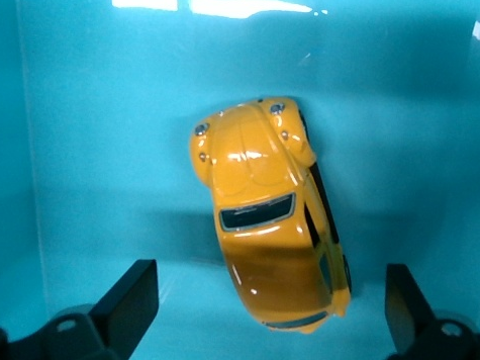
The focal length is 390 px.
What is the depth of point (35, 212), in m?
0.186
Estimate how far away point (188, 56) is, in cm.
16.8
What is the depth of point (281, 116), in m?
0.155
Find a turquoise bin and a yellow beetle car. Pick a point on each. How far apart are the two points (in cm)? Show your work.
Turquoise bin: pixel (457, 42), depth ≈ 16.0 cm
Yellow beetle car: pixel (264, 215), depth ≈ 14.9 cm
Offset across the image ≈ 10.4 cm
Depth offset = 16.0 - 14.9 = 1.1 cm
Distance = sqrt(offset across the image^2 + depth offset^2) = sqrt(10.4^2 + 1.1^2) = 10.5 cm
